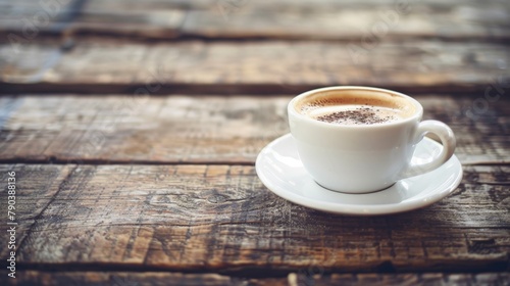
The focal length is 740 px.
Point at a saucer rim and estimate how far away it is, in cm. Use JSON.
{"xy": [355, 206], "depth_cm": 49.1}
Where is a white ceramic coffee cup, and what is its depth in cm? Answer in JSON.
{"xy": [365, 145], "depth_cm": 52.3}
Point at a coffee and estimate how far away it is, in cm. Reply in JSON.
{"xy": [355, 107], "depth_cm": 59.6}
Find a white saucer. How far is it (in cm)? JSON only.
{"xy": [374, 203], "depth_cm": 53.4}
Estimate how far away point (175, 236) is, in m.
0.514
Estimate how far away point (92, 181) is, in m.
0.591
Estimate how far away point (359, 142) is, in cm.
52.2
